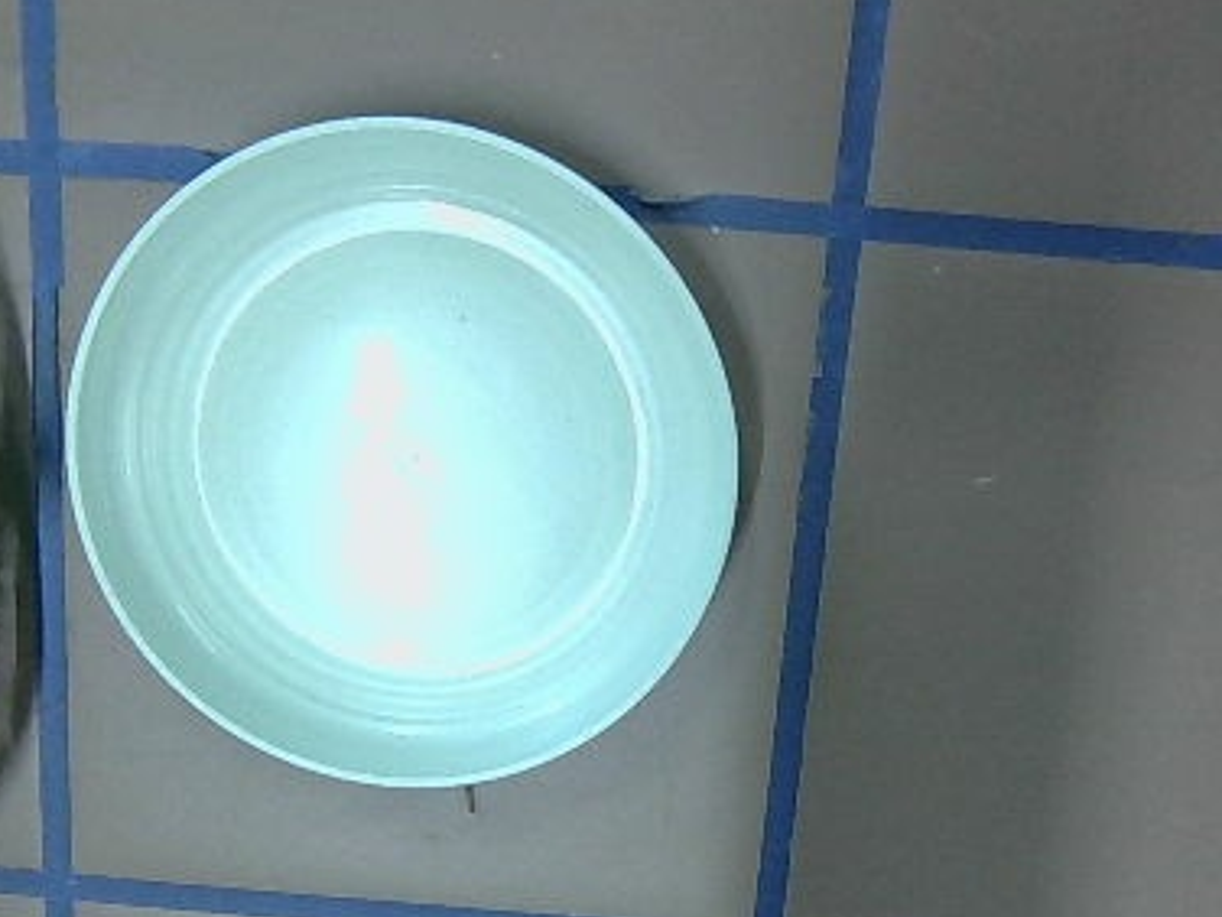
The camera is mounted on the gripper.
The width across the pale mint plate works out to 19.4 cm.
